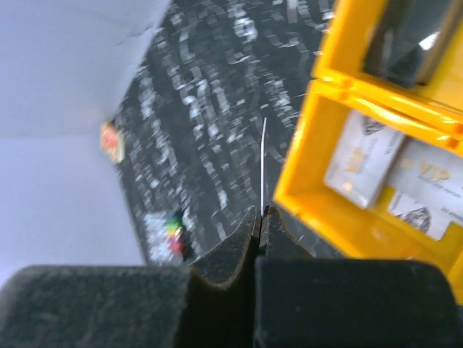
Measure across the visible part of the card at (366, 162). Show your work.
Physical size ≈ 5.4 cm
Edges: (335, 149), (386, 171)
Size in pixels = √((386 − 335)² + (171 − 149)²) = 56 px
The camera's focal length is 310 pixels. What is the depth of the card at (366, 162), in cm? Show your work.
Distance = focal length × physical size / size in pixels = 310 × 5.4 / 56 = 29.9 cm
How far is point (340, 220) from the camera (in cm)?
28.7
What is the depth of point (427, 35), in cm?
26.1
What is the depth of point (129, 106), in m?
0.714
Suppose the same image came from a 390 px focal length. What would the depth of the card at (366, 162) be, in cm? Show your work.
Distance = focal length × physical size / size in pixels = 390 × 5.4 / 56 = 37.6 cm
